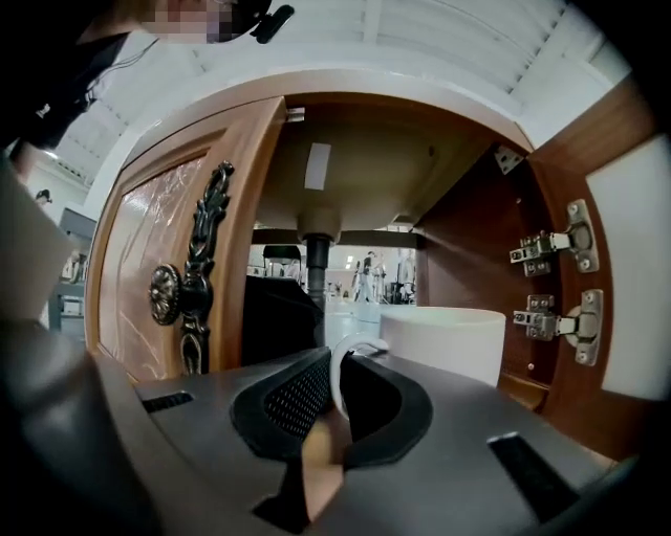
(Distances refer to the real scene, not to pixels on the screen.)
As the crow flies, the spot at pixel (x=401, y=273) to the spot at pixel (x=282, y=257) is 3.77 m.
Of the spot at pixel (x=282, y=257) and the spot at pixel (x=401, y=273), the one sitting further away is the spot at pixel (x=401, y=273).
